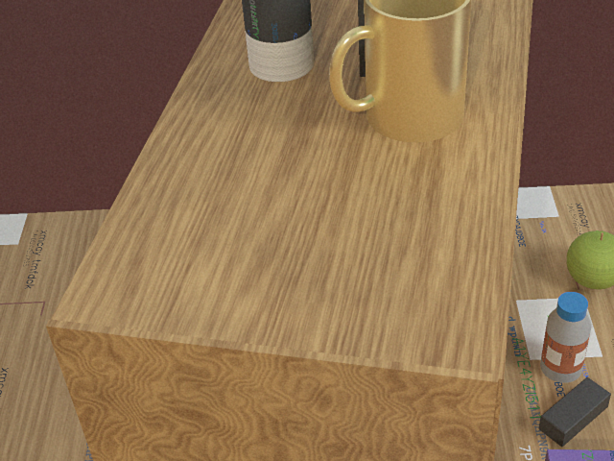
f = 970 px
Input: Looking at the block at column 574, row 411, how wide is it?
Output: About 0.035 m.
Input: How far is the block at column 574, row 411 from where the picture was taken?
Output: About 0.970 m.
Input: The bottle at column 566, row 338 width?
Output: About 0.044 m.
Input: What distance is the bottle at column 566, row 338 from the camera at?
Output: About 0.982 m.
Input: I'm curious how long the block at column 574, row 411 is.
Output: About 0.078 m.
